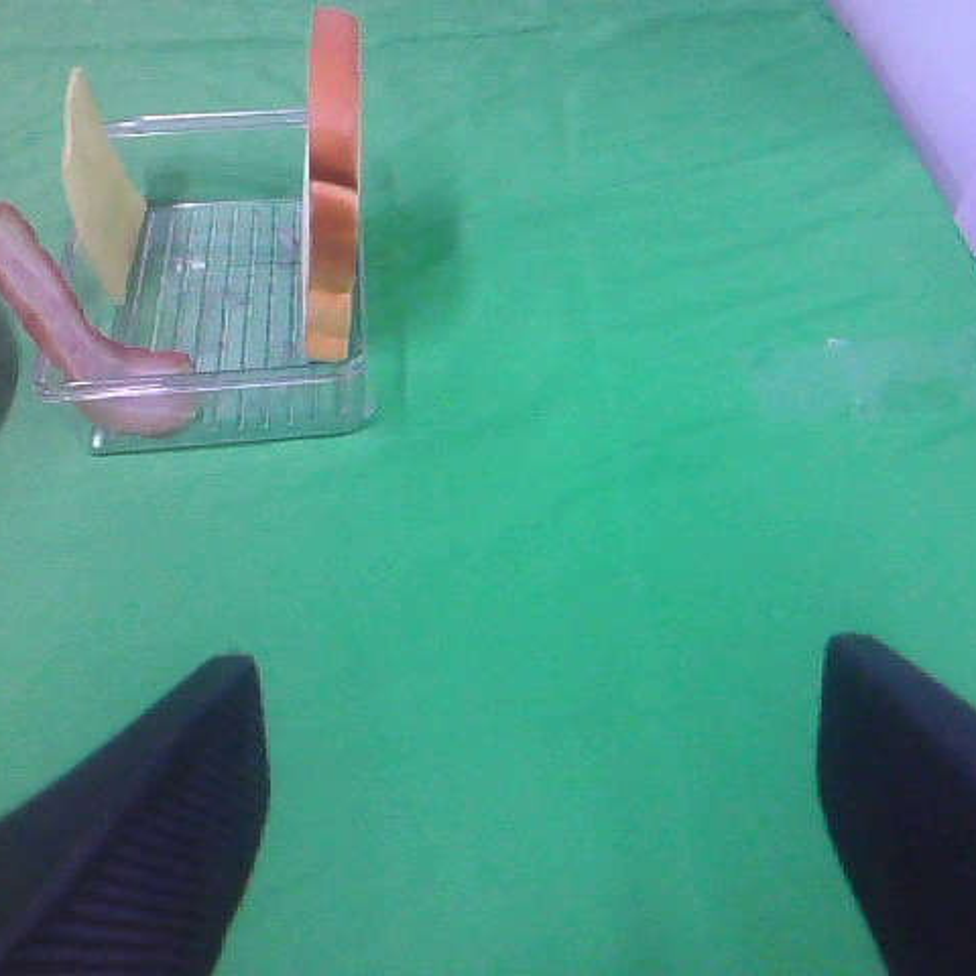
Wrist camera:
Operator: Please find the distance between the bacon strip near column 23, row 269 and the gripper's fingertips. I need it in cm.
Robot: about 36.3 cm
